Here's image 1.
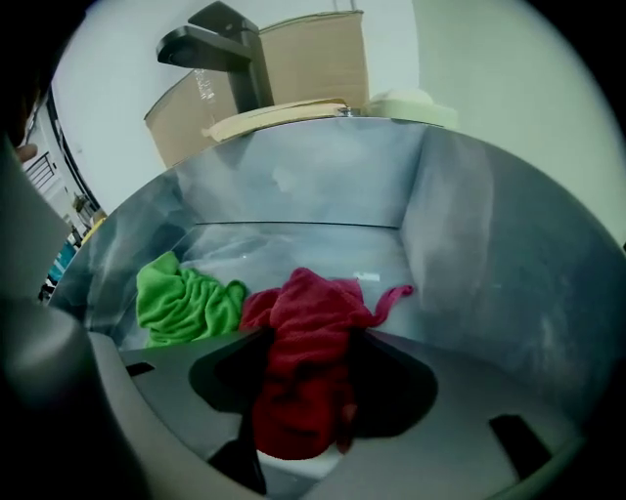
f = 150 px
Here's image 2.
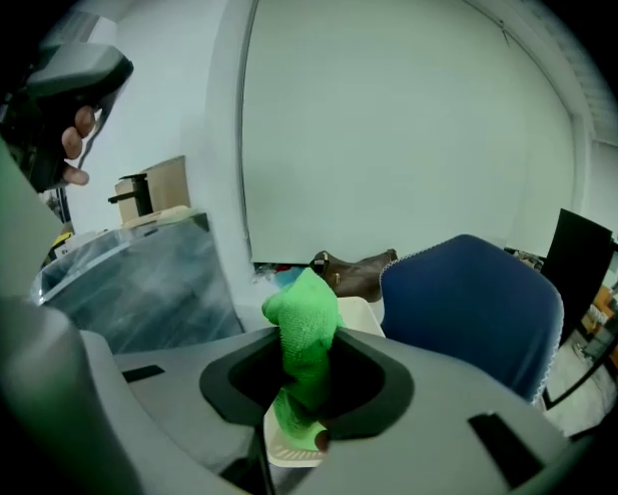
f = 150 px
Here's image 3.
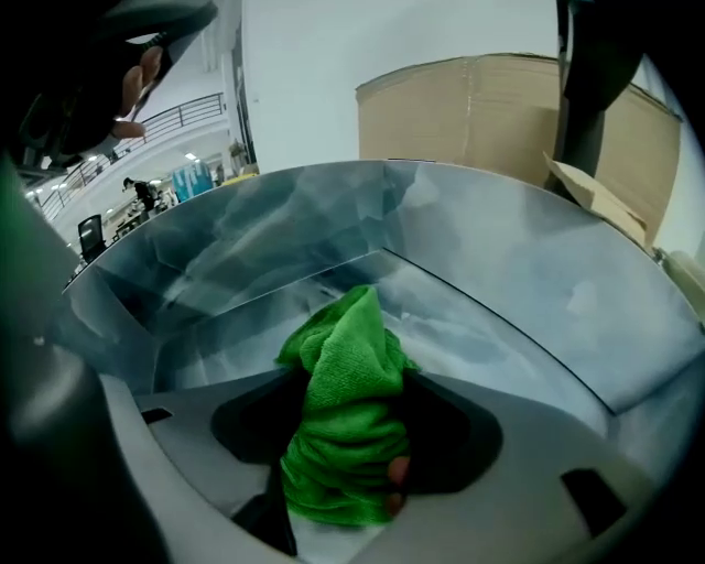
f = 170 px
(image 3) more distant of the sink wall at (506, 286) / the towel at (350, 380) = the sink wall
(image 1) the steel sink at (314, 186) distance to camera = 0.167 metres
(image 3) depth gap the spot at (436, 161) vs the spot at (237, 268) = 0.089 metres
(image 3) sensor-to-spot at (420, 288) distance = 0.194 metres
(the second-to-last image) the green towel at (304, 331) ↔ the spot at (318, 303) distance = 0.020 metres
